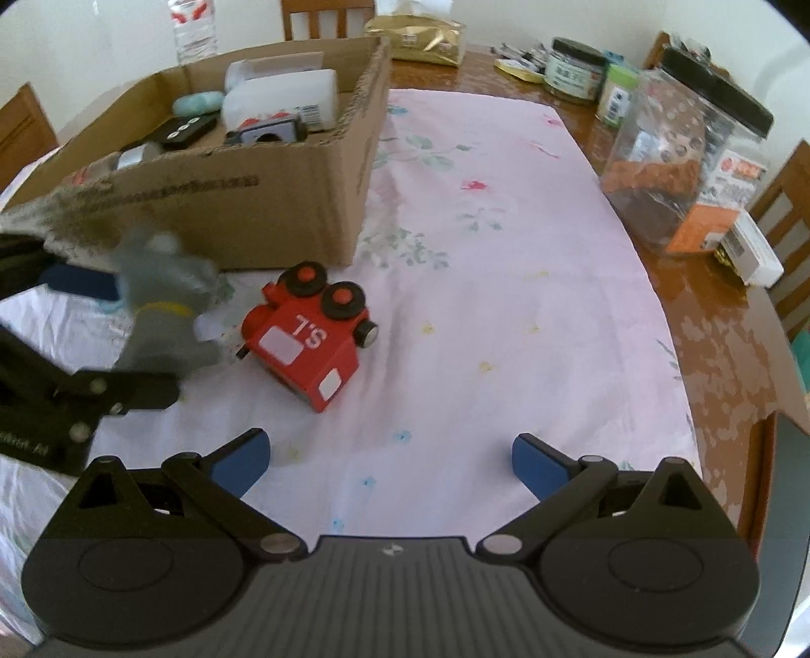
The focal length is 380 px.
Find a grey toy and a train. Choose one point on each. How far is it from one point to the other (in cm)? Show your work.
Grey toy: at (162, 314), depth ≈ 13.7 cm
Train: at (309, 344), depth ≈ 14.1 cm
Difference across the image ≈ 6.7 cm
Depth difference = 14.1 - 13.7 = 0.4 cm
Straight-line distance = √(difference across the image² + depth difference²) = √(6.7² + 0.4²) = 6.7 cm
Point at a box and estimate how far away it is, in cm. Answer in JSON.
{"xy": [228, 202], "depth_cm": 14.8}
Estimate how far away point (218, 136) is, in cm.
25.9
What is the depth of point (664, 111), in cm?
17.1
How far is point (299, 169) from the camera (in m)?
0.136
